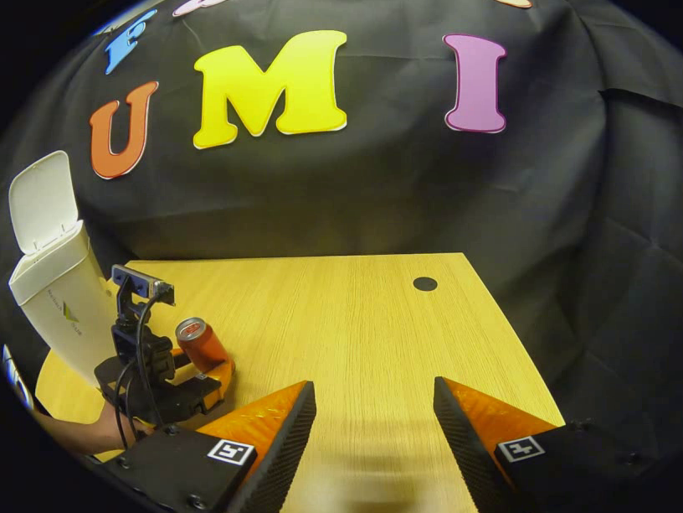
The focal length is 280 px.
How far does the spot at pixel (226,213) sit from the spot at pixel (324,385)? Report lengths in meters. Just the number. Answer: 0.503
Estimate the distance from the camera to the spot at pixel (328,76). Report lengths in meters. Just the number. Answer: 0.447
what's the real distance the spot at pixel (555,388) to the spot at pixel (328,76)
Report lengths in meters. Just the number. Answer: 1.251
